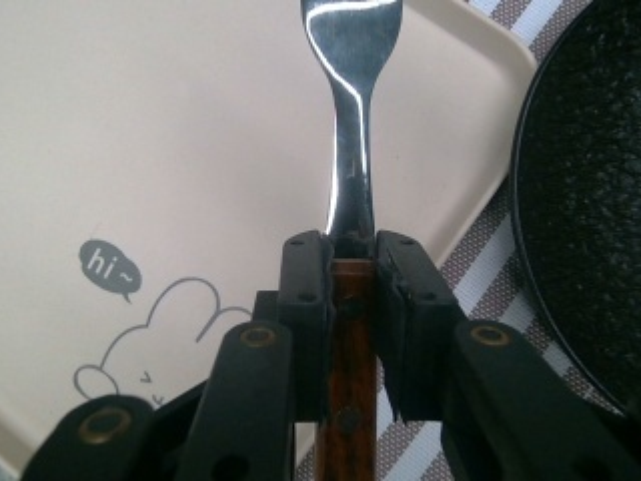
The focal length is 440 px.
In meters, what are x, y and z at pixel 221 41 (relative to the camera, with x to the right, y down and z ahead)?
(-0.045, -0.091, 0.197)

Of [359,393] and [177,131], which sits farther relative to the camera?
[177,131]

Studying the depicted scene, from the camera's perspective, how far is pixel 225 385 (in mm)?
57

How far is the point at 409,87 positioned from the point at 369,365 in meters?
0.142

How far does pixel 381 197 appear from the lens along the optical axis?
189 millimetres

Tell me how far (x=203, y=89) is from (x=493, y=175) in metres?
0.132

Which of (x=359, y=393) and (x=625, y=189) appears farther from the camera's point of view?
(x=625, y=189)

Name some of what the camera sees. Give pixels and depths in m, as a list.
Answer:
- fork [351, 121]: 0.091 m

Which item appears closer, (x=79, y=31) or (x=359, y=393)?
(x=359, y=393)

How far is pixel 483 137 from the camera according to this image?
0.189 meters

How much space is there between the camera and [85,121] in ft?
0.644

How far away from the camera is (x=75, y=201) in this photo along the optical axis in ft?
0.632

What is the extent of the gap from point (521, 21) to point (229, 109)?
13.7cm

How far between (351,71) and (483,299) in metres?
0.129

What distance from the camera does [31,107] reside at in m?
0.198

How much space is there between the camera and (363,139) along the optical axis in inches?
3.61

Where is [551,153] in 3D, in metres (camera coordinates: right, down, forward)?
(0.091, -0.034, 0.172)

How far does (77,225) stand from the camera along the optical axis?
0.629 feet
